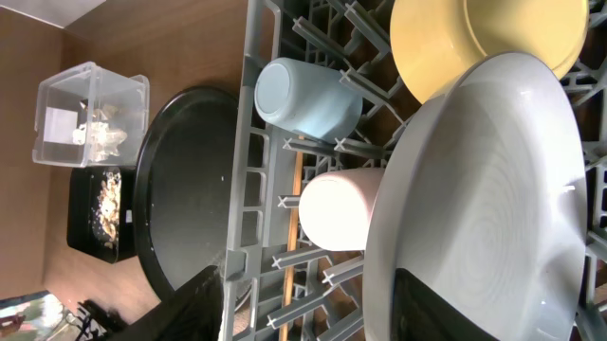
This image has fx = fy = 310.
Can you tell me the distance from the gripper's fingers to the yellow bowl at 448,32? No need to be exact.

16cm

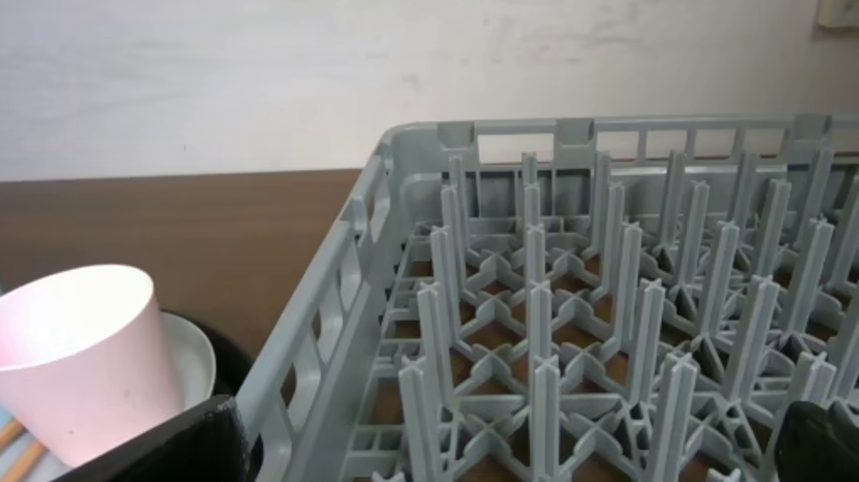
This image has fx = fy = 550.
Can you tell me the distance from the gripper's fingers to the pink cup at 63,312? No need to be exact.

30cm

